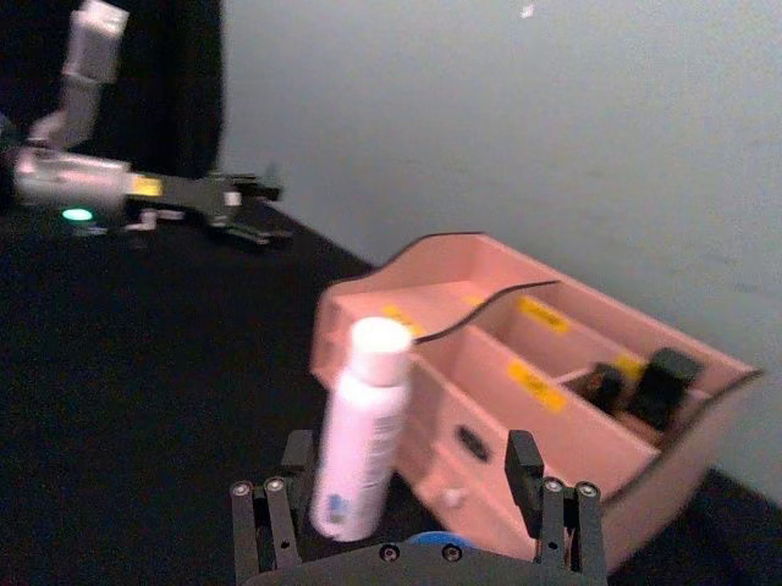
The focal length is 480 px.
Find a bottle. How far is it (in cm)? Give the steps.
Position in the image: (368, 403)
Edge pixels: (325, 420), (398, 438)
Size in pixels = √((398 − 325)² + (438 − 420)²) = 75 px
Actual size ≈ 4.3 cm
Distance from the camera = focal length × actual size / size in pixels = 480 × 4.3 / 75 = 27.5 cm
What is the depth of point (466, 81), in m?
0.577
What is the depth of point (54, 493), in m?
0.297
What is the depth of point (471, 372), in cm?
38.5
